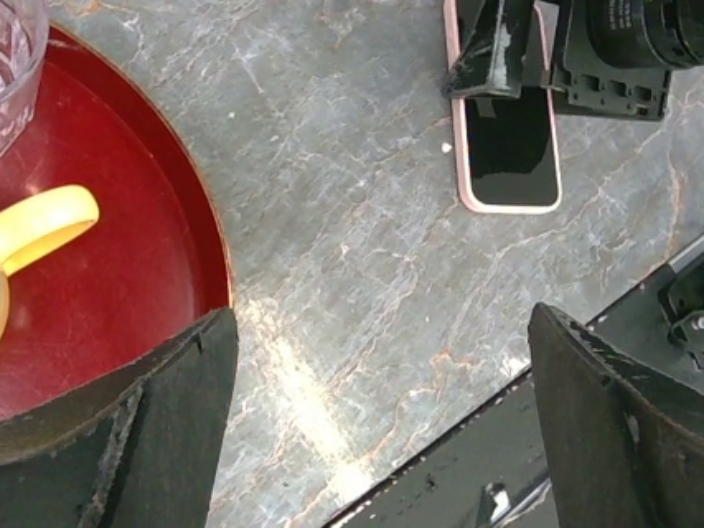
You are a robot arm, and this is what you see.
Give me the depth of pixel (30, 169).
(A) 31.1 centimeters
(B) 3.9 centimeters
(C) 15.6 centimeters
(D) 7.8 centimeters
A

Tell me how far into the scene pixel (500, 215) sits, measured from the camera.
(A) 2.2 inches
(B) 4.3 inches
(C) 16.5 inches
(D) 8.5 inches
C

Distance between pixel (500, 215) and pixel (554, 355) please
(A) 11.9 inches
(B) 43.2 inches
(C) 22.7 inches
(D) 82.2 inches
A

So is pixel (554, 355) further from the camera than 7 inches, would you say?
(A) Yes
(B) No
B

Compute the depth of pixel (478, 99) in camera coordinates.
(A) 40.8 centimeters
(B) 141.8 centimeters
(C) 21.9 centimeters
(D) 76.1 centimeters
A

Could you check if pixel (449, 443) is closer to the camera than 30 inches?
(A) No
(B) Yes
B

